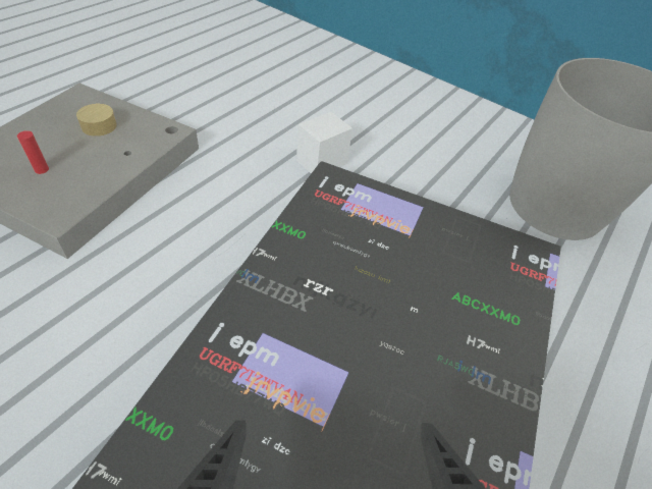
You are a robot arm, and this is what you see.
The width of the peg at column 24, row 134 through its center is 0.3 in.
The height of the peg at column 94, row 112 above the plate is 0.4 in.
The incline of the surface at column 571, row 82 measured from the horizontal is 89°.
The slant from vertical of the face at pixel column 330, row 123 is 90°.
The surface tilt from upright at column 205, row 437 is 90°.
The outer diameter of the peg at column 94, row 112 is 1.0 in.
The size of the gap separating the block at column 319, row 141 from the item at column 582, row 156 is 4.9 in.
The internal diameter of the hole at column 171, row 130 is 0.4 in.
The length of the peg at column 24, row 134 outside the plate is 1.1 in.
